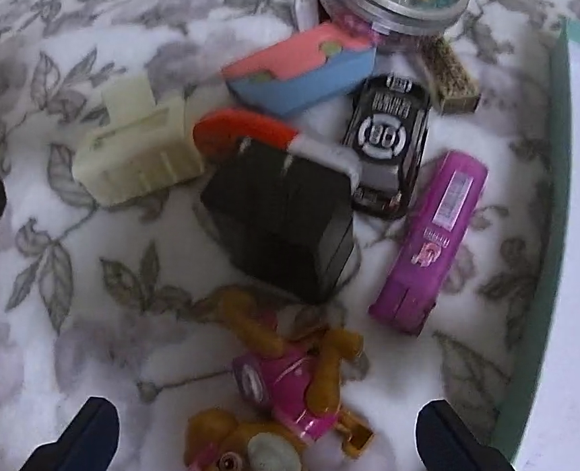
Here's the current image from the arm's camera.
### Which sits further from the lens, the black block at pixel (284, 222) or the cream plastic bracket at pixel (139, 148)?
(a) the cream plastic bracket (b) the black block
a

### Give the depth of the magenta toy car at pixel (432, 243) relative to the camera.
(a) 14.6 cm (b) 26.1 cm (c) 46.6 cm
a

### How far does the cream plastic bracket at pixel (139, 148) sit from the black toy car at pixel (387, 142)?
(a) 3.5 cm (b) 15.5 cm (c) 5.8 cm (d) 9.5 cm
d

